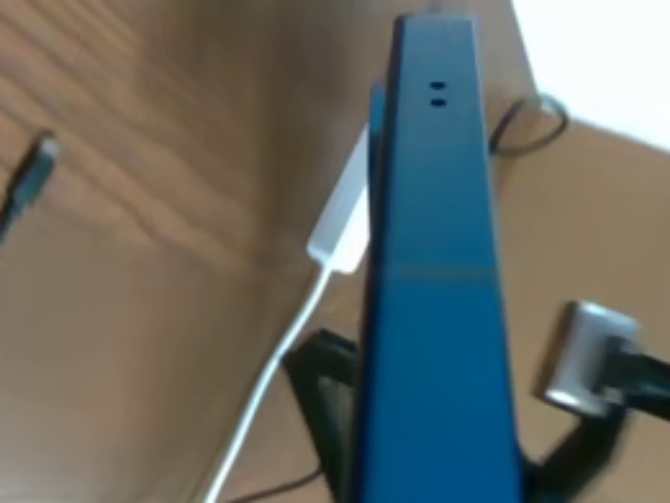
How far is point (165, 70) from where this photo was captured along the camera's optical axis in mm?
419

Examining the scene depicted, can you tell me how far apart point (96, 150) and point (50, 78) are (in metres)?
0.049

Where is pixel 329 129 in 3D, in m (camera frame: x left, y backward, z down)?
(0.002, -0.596, -0.086)

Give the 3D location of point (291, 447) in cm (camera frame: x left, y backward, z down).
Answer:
(3.9, -78.9, 18.6)

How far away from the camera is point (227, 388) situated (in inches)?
24.33

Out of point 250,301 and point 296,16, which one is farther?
point 250,301

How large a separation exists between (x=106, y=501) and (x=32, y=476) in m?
0.087

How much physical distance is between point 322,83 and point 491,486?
1.669 ft

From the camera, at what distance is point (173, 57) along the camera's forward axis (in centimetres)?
42.1

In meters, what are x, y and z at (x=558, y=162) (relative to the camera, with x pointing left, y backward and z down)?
(-0.282, -1.032, -0.111)

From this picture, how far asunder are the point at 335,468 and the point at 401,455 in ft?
0.798

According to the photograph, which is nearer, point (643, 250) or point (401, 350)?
point (401, 350)

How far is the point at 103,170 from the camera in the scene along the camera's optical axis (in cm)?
40.9

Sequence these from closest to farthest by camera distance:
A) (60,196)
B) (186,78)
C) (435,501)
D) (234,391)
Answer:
1. (435,501)
2. (60,196)
3. (186,78)
4. (234,391)

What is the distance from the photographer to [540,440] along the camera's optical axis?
37.77 inches

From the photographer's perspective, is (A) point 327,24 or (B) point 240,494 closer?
(A) point 327,24

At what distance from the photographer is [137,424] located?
1.741ft

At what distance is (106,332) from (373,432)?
0.414 m

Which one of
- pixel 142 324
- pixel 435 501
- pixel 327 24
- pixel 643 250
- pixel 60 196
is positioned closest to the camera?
pixel 435 501

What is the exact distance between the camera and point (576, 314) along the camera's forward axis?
30.8 centimetres

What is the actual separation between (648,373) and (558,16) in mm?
592

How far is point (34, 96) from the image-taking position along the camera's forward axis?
1.169ft

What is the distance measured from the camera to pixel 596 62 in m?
0.859
